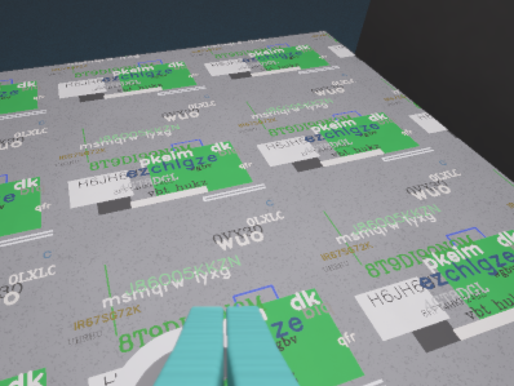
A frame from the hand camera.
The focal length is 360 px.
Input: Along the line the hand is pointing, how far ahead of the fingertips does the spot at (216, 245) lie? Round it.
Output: The gripper's remaining advance to be level with the spot at (216, 245) is 20 cm.
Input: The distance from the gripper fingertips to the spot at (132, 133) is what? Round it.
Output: The spot at (132, 133) is located 35 cm from the end effector's fingertips.
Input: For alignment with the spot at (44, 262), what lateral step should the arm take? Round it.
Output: With respect to the gripper tips, the lateral displacement of the spot at (44, 262) is 15 cm to the left.
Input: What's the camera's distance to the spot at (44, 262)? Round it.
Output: The depth of the spot at (44, 262) is 29 cm.
